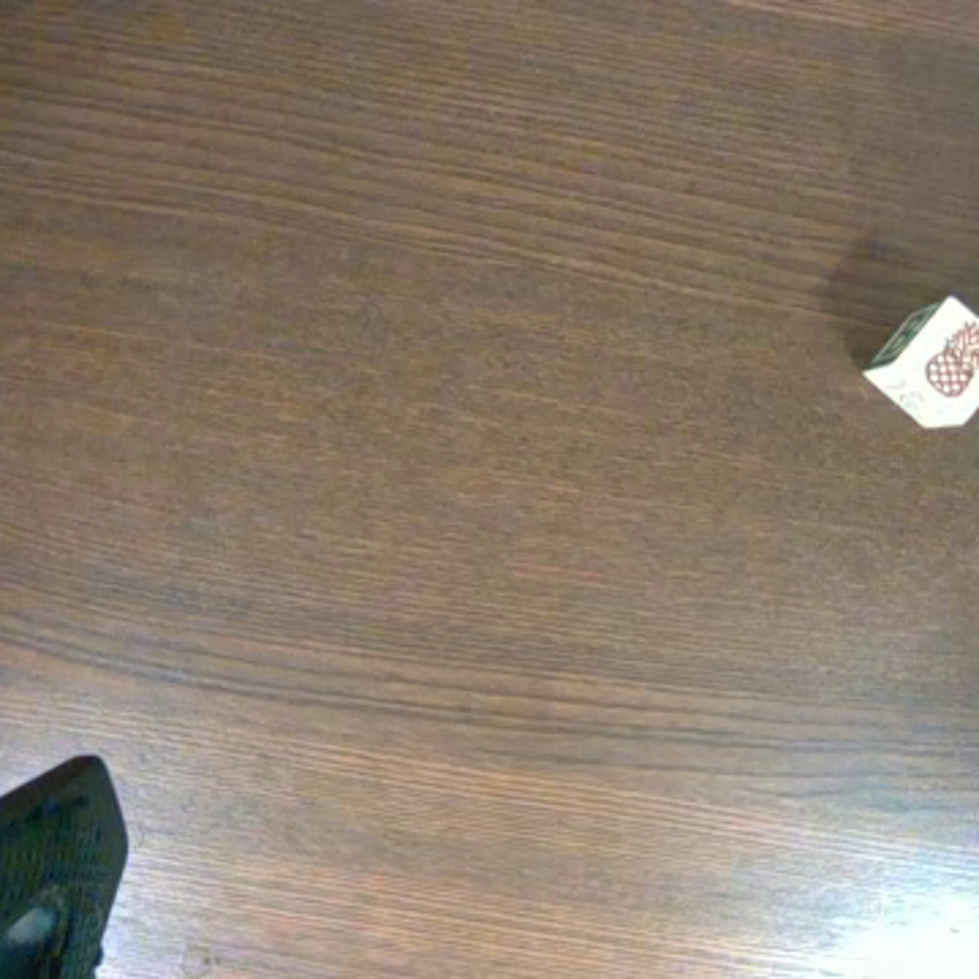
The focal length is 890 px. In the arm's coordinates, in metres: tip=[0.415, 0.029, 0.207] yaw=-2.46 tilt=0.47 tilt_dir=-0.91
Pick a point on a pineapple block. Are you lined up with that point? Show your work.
Pineapple block: at (942, 365)
Spot straight below the gripper: (549, 594)
Error right in the image ≈ 0.125 m
Error up in the image ≈ 0.076 m
Image right, in the arm's axes = (cos(yaw), sin(yaw)) = (cos(-2.46), sin(-2.46)) = (-0.777, -0.630)
Image up, in the arm's axes = (-sin(yaw), cos(yaw)) = (0.630, -0.777)
Move = error right × image right + error up × image up = 0.125 × (-0.777, -0.630) + 0.076 × (0.630, -0.777) = (-0.049, -0.138) m
New position = tip + move = (0.415, 0.029) + (-0.049, -0.138) = (0.366, -0.109) m
Distance to move = √((-0.049)² + (-0.138)²) = 0.146 m
Lined up (within 0.02 m)? 0.146 ≥ 0.02, so no
